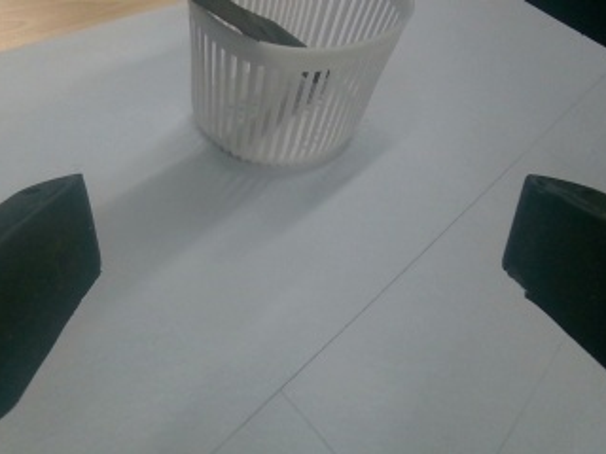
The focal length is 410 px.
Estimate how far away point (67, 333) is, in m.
0.19
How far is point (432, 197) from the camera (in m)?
0.29
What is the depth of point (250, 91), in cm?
21.9
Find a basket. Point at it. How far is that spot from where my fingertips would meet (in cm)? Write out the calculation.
Where the fingertips would meet: pixel (292, 209), depth ≈ 10.8 cm
Basket: pixel (281, 97), depth ≈ 21.8 cm
Forward = object depth − fingertip depth = 21.8 − 10.8 = 11.0 cm
Right of the fingertips ≈ -0.1 cm
Down from the fingertips ≈ -6.4 cm
Total distance = √(forward² + right² + down²) = √(11.0² + (-0.1)² + (-6.4)²) = 12.7 cm
